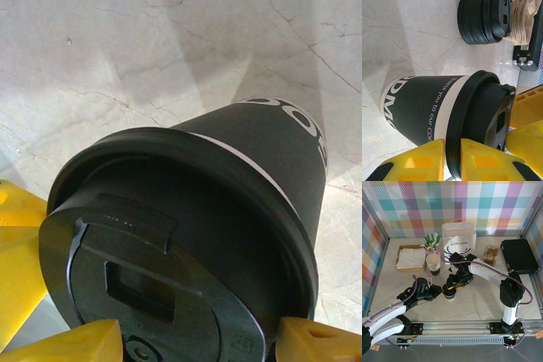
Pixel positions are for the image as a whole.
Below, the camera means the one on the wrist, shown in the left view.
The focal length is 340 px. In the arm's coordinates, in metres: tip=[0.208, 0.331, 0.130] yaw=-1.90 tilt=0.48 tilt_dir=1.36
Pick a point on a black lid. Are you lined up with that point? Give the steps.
Black lid: pixel (180, 286)
Spot straight below the gripper: (199, 337)
Offset right in the picture ≈ -0.002 m
Offset up in the picture ≈ 0.021 m
Picture right, in the arm's axes = (cos(yaw), sin(yaw)) = (cos(-1.90), sin(-1.90)) = (-0.323, -0.946)
Picture up, in the arm's axes = (-sin(yaw), cos(yaw)) = (0.946, -0.323)
Move = offset right × picture right + offset up × picture up = -0.002 × (-0.323, -0.946) + 0.021 × (0.946, -0.323) = (0.021, -0.005) m
New position = tip + move = (0.208, 0.331) + (0.021, -0.005) = (0.229, 0.326) m
Distance to move = √(0.021² + (-0.005)²) = 0.022 m
Lined up (within 0.02 m)? 0.022 ≥ 0.02, so no
